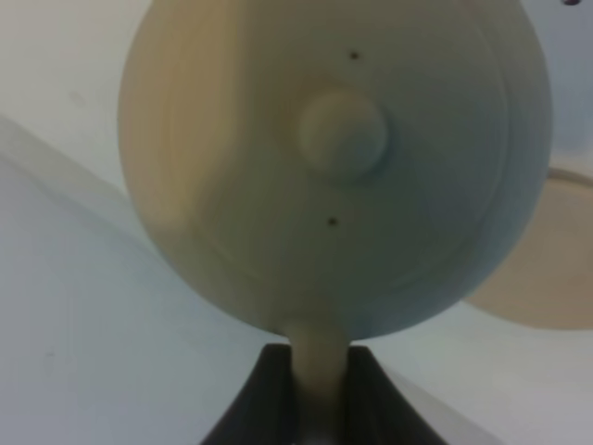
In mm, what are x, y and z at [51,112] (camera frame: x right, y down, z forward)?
(-145, -64, 339)

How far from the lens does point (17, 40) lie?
0.300 metres

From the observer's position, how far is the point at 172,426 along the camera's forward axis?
388 mm

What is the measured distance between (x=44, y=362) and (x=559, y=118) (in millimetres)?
328

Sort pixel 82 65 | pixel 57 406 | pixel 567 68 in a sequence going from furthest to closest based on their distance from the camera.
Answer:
pixel 57 406
pixel 82 65
pixel 567 68

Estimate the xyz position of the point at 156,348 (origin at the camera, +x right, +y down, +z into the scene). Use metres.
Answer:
(-0.097, 0.089, 0.392)

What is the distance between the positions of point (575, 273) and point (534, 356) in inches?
4.86

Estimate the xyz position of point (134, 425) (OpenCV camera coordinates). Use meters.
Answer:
(-0.107, 0.137, 0.378)

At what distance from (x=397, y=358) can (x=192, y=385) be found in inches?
6.14

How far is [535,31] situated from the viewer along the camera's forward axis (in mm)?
188

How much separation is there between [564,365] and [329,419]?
306 millimetres

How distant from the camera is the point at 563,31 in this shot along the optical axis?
0.188m

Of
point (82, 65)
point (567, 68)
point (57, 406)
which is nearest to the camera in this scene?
point (567, 68)

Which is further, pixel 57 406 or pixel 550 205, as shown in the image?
pixel 57 406

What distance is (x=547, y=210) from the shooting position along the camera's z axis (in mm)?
241

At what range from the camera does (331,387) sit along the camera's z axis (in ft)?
0.332

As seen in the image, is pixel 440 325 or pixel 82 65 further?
pixel 440 325

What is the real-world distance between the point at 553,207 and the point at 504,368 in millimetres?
186

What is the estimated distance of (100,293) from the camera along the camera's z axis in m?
0.386

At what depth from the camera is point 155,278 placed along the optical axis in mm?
401

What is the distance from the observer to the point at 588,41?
0.188 m

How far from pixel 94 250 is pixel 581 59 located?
0.315 m

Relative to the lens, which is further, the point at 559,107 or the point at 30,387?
the point at 30,387
